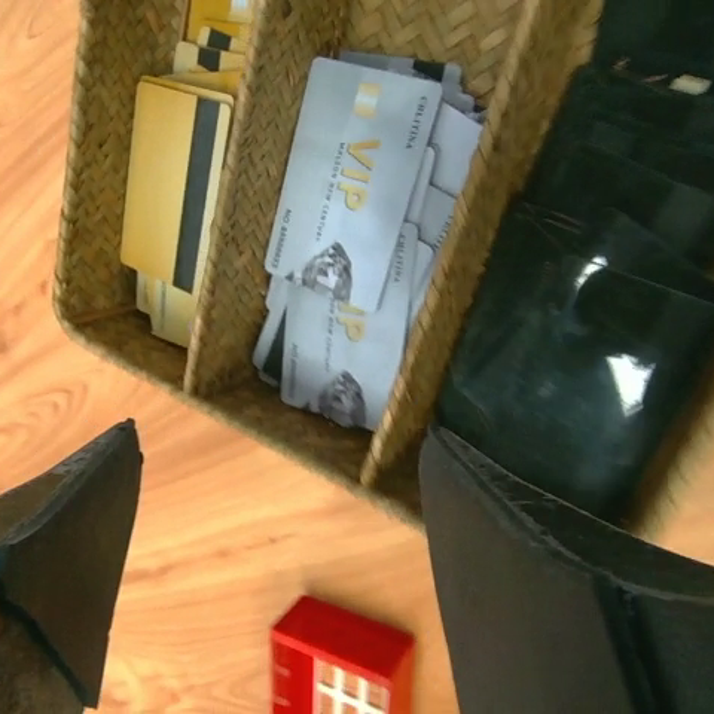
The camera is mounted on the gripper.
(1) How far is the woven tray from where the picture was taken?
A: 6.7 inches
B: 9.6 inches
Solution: A
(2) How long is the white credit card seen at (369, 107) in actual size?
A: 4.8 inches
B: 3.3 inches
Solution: B
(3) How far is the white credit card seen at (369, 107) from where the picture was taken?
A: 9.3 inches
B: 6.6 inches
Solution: A
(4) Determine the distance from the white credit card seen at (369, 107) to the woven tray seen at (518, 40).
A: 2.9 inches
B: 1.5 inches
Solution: A
